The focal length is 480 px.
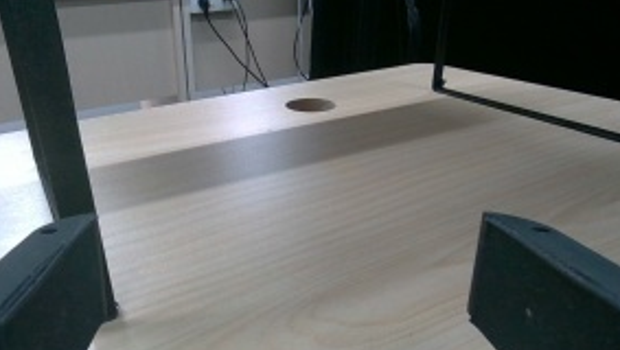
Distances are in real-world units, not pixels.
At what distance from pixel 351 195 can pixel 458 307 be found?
0.306 ft

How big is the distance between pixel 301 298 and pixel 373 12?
4.544 feet

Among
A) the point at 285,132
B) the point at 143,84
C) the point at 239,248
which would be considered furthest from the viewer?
the point at 143,84

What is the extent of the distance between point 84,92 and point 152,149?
3.734ft

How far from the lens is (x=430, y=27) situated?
1.30m

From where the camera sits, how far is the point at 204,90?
1.51m

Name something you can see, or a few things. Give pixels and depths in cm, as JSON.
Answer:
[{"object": "shelf leg", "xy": [42, 95], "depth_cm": 12.8}]

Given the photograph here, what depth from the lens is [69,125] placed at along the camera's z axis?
134 mm

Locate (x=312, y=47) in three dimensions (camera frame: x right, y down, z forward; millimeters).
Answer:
(1, -442, 1692)

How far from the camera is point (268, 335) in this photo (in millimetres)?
159

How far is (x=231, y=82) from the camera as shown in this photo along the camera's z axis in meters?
1.55

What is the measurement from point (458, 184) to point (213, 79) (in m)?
1.33

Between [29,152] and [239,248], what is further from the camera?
[29,152]

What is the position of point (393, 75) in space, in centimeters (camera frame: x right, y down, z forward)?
(8.3, -10.1, 50.8)

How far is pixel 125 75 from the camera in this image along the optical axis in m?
1.34

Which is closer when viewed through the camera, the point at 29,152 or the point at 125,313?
the point at 125,313

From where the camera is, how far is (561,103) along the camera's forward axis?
16.63 inches

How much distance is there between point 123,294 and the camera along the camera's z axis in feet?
0.57
